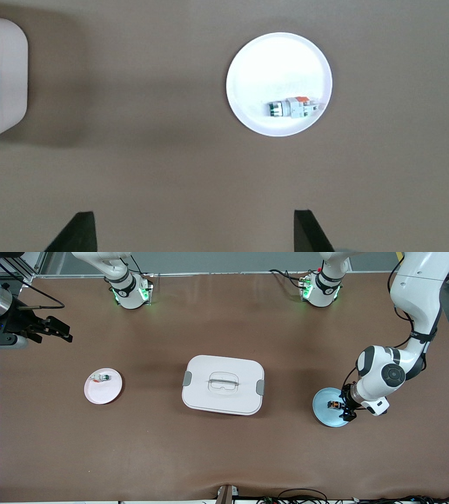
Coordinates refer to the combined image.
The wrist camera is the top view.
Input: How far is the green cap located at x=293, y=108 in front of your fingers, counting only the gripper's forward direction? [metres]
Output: 0.411 m.
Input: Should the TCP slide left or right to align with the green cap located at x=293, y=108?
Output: Right.
